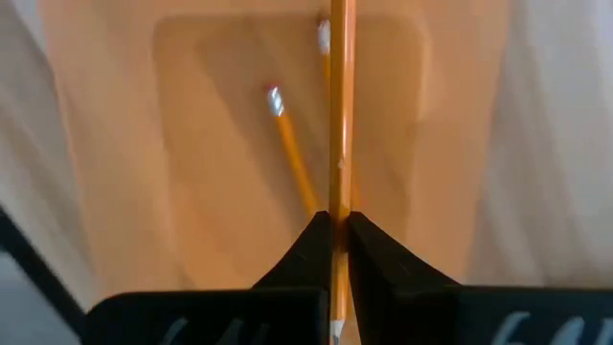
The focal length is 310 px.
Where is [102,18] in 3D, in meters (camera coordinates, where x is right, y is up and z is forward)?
(-0.128, 0.094, 0.188)

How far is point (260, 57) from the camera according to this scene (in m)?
0.19

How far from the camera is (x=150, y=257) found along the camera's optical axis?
234mm

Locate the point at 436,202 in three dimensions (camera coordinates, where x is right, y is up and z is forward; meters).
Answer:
(0.087, -0.021, 0.215)

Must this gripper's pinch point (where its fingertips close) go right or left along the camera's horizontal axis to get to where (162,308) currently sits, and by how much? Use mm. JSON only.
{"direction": "left", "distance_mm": 27}

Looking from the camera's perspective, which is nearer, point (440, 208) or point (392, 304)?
point (392, 304)

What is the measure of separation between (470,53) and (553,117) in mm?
69

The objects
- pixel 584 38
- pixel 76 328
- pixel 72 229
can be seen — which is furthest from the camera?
pixel 76 328

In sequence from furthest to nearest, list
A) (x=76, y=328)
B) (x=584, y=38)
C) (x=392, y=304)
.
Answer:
(x=76, y=328)
(x=584, y=38)
(x=392, y=304)

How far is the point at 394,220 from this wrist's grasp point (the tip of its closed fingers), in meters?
0.12

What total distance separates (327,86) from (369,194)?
78 millimetres

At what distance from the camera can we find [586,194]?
210 mm

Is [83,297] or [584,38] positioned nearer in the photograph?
[584,38]

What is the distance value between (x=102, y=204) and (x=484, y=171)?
0.886 ft

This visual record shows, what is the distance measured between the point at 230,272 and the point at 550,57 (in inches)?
10.16

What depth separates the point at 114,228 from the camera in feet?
0.75

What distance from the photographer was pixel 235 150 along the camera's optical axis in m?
0.21

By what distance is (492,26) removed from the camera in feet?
0.60

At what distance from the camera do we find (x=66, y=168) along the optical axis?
8.51 inches

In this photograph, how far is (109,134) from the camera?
20.8 centimetres

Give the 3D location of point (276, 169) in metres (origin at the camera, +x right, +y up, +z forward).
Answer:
(-0.024, 0.003, 0.212)

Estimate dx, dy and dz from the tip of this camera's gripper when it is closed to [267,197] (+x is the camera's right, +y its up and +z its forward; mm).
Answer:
(-41, 1, 109)

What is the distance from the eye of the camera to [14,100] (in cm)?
20.4

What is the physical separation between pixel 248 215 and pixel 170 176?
0.06 meters

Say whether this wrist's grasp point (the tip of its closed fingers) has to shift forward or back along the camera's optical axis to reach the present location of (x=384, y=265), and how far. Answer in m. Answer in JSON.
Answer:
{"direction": "back", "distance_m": 0.042}

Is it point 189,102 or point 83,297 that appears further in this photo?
point 83,297
